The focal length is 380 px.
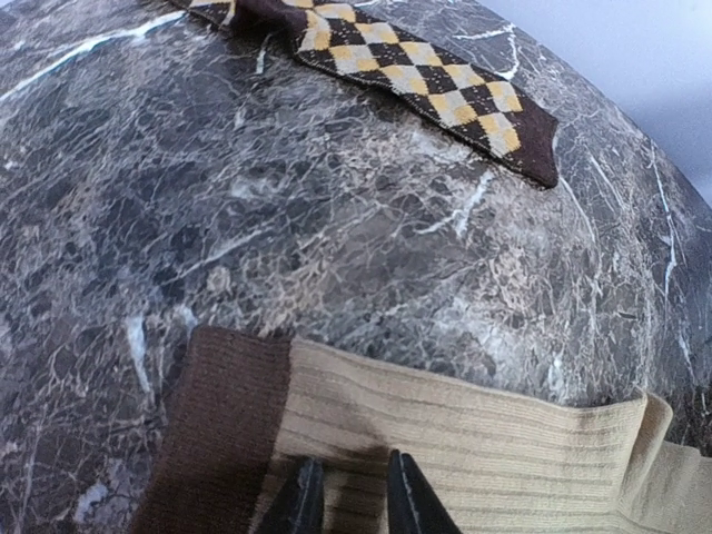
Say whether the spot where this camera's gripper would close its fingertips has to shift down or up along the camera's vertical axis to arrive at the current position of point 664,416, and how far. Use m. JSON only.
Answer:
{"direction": "down", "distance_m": 0.018}

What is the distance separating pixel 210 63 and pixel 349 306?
134 mm

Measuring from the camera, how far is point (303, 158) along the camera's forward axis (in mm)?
145

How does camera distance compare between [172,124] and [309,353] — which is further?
[172,124]

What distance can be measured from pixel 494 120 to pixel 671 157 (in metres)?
0.271

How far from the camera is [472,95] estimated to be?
0.188 meters

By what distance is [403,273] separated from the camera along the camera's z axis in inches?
5.27

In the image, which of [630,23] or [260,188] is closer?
[260,188]

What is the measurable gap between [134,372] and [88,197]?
67 mm

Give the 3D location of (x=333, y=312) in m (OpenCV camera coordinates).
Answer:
(-0.004, 0.014, 0.121)

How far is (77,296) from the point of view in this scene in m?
0.100

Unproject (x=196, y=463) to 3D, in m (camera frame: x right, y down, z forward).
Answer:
(-0.041, 0.053, 0.089)

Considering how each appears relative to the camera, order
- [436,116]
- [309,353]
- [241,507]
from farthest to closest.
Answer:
[436,116], [309,353], [241,507]

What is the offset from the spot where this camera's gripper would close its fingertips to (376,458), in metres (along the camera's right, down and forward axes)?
(0.007, 0.004, 0.012)

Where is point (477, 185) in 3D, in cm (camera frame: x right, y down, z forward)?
(6.0, -3.8, 16.5)

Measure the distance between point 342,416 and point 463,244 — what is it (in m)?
0.082

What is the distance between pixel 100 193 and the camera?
117mm

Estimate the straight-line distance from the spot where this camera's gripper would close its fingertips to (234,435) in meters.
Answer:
0.034

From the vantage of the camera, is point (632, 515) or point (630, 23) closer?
point (632, 515)

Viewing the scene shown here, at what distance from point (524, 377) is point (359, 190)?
0.311ft

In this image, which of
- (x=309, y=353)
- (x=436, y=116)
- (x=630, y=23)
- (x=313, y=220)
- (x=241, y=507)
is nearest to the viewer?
(x=241, y=507)

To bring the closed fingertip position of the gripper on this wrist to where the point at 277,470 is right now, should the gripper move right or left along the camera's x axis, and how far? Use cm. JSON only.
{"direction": "left", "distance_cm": 2.1}

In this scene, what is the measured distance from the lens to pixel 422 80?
18.0 centimetres

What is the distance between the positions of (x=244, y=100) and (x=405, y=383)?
0.131 meters

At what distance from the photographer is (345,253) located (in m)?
0.132

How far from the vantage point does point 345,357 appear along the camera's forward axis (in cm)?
11.4

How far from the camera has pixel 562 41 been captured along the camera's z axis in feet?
0.924
